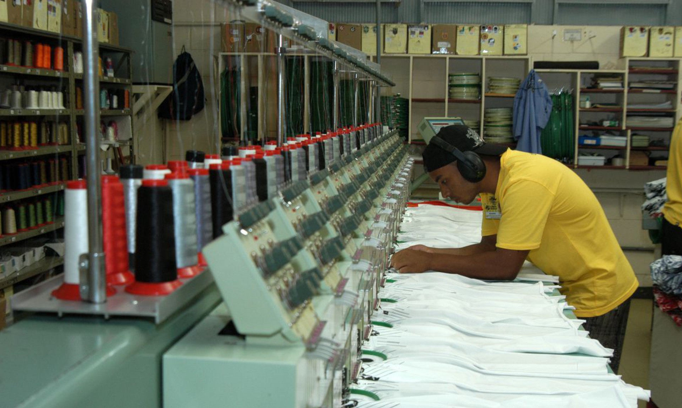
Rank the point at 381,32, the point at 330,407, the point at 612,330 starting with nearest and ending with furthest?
the point at 330,407 < the point at 612,330 < the point at 381,32

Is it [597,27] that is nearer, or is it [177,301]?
[177,301]

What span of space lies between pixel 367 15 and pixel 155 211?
8272 millimetres

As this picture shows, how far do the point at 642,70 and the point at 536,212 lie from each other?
544 centimetres

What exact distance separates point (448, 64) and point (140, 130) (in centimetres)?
517

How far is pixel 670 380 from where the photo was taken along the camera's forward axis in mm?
3463

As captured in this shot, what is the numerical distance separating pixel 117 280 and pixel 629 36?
7.15 meters

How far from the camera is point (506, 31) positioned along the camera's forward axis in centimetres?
698

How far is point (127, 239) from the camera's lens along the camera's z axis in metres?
1.06

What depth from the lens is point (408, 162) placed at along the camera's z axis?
15.2 ft

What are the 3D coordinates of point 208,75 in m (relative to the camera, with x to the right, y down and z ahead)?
(-0.28, -0.27, 1.35)

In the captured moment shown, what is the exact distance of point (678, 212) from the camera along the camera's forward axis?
3631 millimetres

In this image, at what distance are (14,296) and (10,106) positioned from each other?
401cm

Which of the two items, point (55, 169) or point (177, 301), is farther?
point (55, 169)

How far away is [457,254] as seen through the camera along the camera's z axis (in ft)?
8.52

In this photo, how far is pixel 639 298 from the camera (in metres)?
7.17

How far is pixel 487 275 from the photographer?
7.70 ft

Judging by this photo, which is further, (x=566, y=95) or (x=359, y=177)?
(x=566, y=95)

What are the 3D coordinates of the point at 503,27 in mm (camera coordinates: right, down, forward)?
(1790, -1945, 7001)

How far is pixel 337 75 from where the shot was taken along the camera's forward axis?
2852mm

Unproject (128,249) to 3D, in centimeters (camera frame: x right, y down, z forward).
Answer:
(-36, 8, 107)

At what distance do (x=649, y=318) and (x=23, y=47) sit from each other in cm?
605

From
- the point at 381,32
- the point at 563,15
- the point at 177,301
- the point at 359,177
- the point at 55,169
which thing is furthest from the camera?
the point at 563,15
